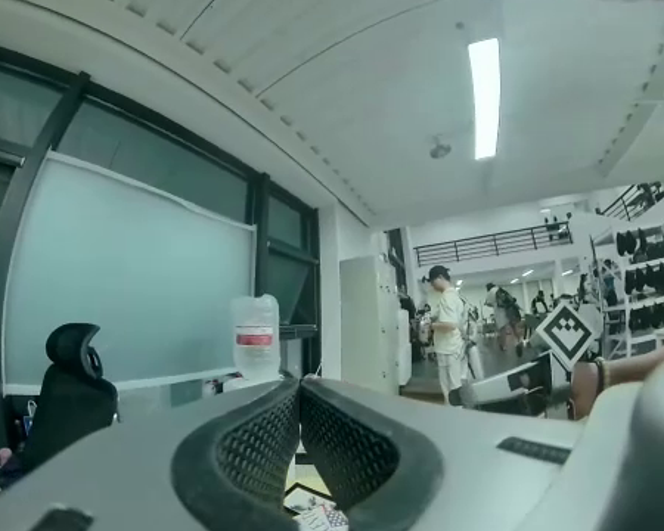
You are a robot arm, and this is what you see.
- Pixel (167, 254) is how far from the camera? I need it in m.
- Approx. 1.172 metres
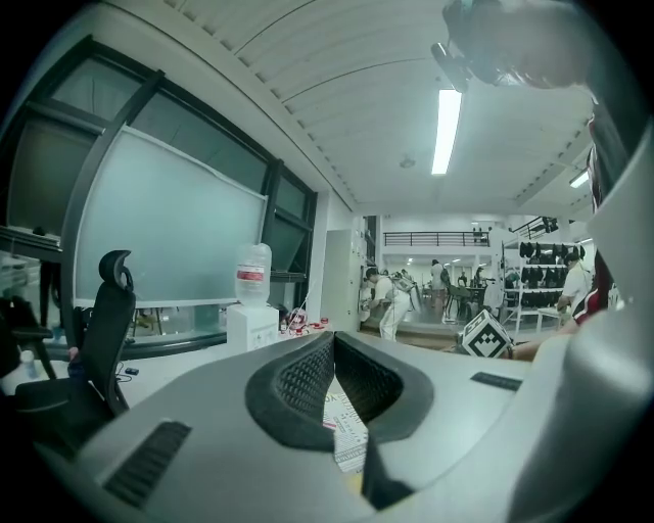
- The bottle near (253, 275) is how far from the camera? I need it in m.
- Approx. 0.992 metres
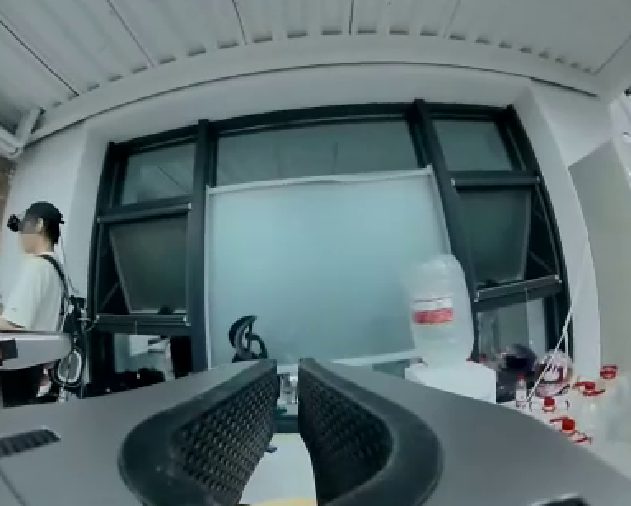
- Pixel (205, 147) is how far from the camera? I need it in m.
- Approx. 1.590 metres
